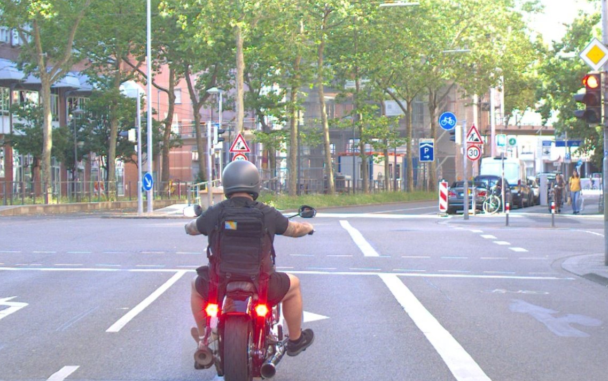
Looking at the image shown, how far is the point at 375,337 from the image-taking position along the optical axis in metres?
17.0

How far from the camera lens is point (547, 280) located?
2622 centimetres

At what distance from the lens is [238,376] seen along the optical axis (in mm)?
11618

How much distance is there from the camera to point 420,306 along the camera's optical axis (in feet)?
68.1

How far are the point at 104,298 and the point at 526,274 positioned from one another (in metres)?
8.05

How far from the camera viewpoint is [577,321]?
752 inches

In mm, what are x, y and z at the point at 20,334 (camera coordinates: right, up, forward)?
(-2636, -1323, 17022)

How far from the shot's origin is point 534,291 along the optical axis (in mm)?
23513

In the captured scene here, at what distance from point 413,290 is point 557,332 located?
5.95m

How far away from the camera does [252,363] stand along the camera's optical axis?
11538 millimetres

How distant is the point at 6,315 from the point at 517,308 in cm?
577

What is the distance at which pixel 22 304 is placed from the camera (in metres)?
20.7

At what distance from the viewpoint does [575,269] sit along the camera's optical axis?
29141mm

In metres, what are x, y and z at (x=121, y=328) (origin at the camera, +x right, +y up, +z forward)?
(-1.76, -1.31, 17.60)

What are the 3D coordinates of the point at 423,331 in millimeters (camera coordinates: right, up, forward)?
(1150, -1343, 17558)

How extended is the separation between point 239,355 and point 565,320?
8.11 m
